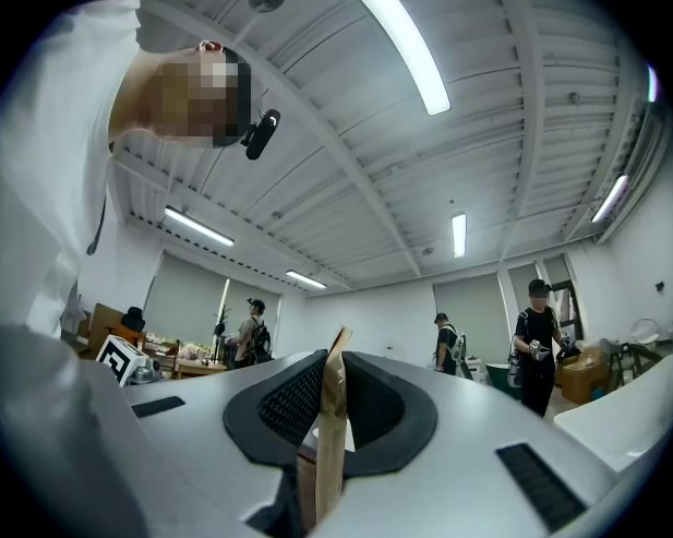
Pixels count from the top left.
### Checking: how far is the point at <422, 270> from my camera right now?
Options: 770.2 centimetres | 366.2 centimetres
366.2 centimetres

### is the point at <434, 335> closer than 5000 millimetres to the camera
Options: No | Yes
Yes

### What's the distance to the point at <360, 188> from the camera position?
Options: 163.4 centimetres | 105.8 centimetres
163.4 centimetres

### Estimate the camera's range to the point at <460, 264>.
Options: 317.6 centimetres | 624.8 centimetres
317.6 centimetres

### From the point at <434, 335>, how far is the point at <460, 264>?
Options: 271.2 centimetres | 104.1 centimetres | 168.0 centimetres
168.0 centimetres

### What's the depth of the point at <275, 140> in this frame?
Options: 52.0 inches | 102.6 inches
52.0 inches

